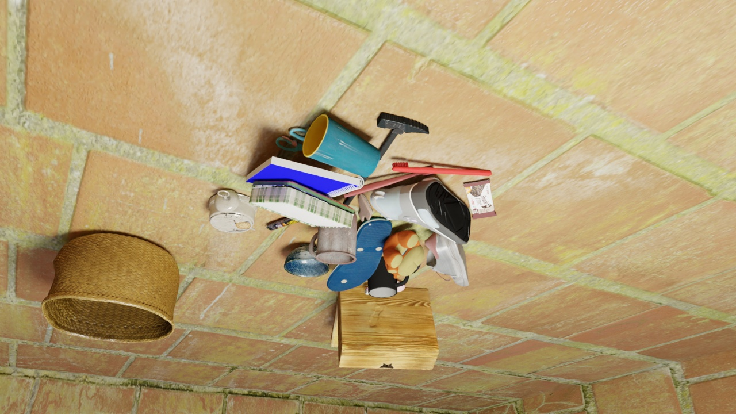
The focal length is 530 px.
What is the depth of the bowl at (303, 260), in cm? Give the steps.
Opposite edges: (283, 265), (328, 265)
Actual size ≈ 11.4 cm
Size in the image = 328 - 283 = 45 px
Distance = focal length · actual size / size in the image = 530 · 11.4 / 45 = 134.3 cm
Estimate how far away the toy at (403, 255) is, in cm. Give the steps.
Opposite edges: (394, 233), (411, 274)
Actual size ≈ 10.8 cm
Size in the image = √((411 - 394)² + (274 - 233)²) = 44 px
Distance = focal length · actual size / size in the image = 530 · 10.8 / 44 = 130.1 cm
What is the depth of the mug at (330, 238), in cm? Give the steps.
Opposite edges: (354, 213), (354, 261)
Actual size ≈ 10.7 cm
Size in the image = 261 - 213 = 48 px
Distance = focal length · actual size / size in the image = 530 · 10.7 / 48 = 118.1 cm
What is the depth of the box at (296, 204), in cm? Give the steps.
Opposite edges: (252, 184), (352, 223)
Actual size ≈ 21.4 cm
Size in the image = √((352 - 252)² + (223 - 184)²) = 107 px
Distance = focal length · actual size / size in the image = 530 · 21.4 / 107 = 106.0 cm
